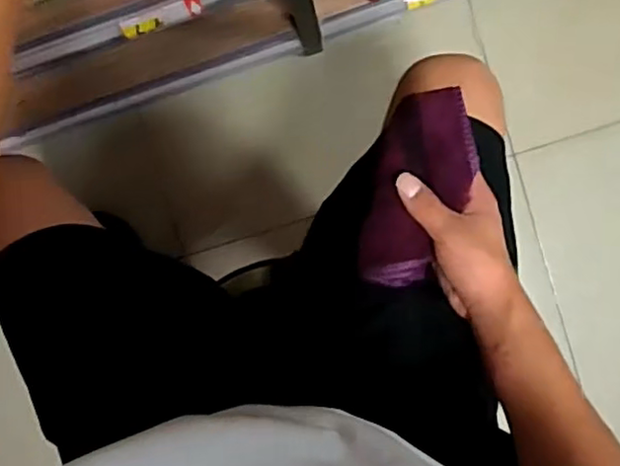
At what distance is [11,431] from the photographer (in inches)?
22.94

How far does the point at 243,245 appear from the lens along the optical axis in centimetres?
116.2

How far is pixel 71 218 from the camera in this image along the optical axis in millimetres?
671

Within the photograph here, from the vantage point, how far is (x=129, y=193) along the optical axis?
1.136m

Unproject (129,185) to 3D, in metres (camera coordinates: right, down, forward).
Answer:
(-0.321, -0.085, 1.133)

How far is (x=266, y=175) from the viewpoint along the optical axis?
3.721 feet

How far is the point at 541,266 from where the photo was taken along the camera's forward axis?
1099mm

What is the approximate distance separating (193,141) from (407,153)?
660mm

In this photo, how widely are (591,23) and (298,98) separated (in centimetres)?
50.7

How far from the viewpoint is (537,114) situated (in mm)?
1128

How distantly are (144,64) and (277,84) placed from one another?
0.727ft

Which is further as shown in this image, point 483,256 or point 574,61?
point 574,61

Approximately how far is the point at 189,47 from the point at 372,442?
786 mm

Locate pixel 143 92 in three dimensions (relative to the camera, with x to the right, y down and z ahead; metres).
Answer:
(-0.279, -0.236, 1.066)

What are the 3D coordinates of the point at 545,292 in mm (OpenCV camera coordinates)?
(409, 104, 1105)

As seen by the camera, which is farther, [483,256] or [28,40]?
[28,40]

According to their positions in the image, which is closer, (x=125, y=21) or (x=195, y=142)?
(x=125, y=21)

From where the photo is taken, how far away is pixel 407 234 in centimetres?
52.9

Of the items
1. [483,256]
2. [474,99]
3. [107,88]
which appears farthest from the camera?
[107,88]

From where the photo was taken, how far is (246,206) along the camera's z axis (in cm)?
114.6

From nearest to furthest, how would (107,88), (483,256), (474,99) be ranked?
1. (483,256)
2. (474,99)
3. (107,88)

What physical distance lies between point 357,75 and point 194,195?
358 millimetres

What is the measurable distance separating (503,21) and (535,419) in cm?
79.2
